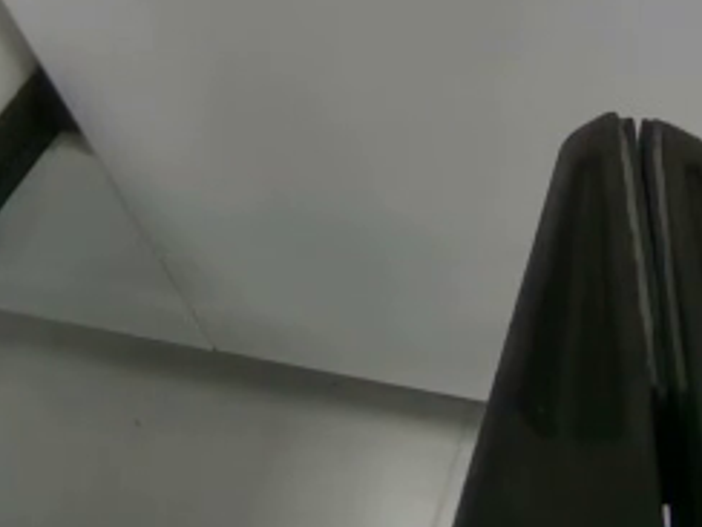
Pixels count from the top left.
point x=64, y=447 distance to camera:
86 cm.
dist point x=559, y=33 to point x=53, y=473:
62 cm.
depth reading for point x=559, y=33:
39 cm.
lens-to-point x=289, y=260 distance:
62 cm.
point x=346, y=309 camera range:
65 cm.
